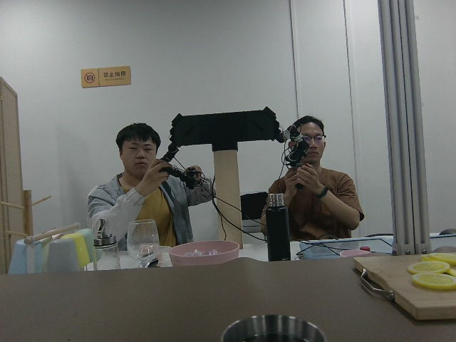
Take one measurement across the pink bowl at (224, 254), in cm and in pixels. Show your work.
Actual size ≈ 17.8 cm
Edges: (169, 255), (238, 250)
Size in pixels = √((238 − 169)² + (255 − 250)²) = 69 px
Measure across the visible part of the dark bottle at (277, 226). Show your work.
Actual size ≈ 6.5 cm
Edges: (267, 227), (288, 226)
Size in pixels = √((288 − 267)² + (227 − 226)²) = 21 px
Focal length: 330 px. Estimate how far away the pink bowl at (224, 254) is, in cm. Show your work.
Distance from the camera = focal length × actual size / size in pixels = 330 × 17.8 / 69 = 85.1 cm
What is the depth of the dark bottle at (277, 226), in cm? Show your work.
Distance from the camera = focal length × actual size / size in pixels = 330 × 6.5 / 21 = 102.1 cm
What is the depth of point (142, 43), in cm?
265.4
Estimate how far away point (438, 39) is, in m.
2.548
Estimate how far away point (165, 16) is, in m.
2.652
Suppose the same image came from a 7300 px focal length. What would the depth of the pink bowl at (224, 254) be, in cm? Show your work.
Distance from the camera = focal length × actual size / size in pixels = 7300 × 17.8 / 69 = 1883.2 cm
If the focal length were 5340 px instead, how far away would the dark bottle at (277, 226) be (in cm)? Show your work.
Distance from the camera = focal length × actual size / size in pixels = 5340 × 6.5 / 21 = 1652.9 cm
